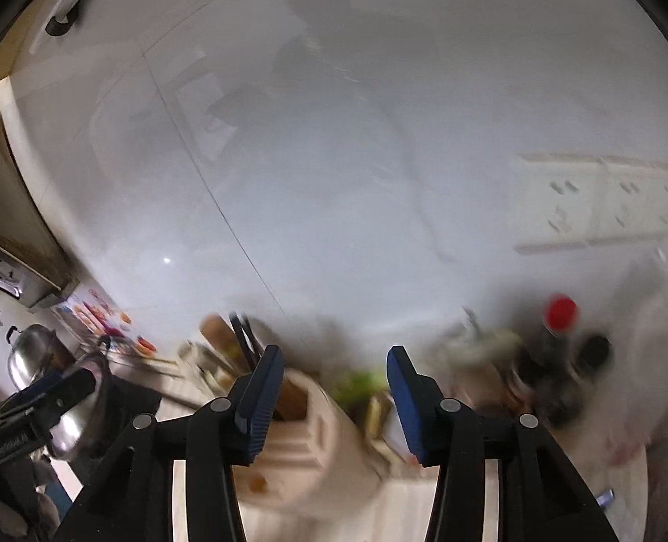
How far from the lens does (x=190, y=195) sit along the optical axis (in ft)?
0.674

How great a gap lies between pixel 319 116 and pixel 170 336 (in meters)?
0.424

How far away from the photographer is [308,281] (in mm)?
250

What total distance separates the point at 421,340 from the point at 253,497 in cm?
22.1

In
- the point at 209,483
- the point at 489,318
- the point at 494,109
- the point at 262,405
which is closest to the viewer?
the point at 209,483

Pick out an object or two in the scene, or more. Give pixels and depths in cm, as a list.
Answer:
- holder (301,451): 18.5 cm

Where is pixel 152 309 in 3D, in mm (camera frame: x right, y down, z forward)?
(-282, 56, 355)

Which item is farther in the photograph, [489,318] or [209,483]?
[489,318]

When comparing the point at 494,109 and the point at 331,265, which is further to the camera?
the point at 331,265

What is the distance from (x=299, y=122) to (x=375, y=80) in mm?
54

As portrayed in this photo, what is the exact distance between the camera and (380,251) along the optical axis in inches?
8.44

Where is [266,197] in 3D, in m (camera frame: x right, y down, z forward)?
(-0.051, -0.056, 0.198)

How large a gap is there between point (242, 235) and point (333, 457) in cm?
19.8

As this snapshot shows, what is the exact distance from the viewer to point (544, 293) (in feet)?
0.676

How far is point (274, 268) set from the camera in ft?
0.810

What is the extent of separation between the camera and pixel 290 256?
234 mm

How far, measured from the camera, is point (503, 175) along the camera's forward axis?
0.151 metres

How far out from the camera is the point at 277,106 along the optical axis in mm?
150
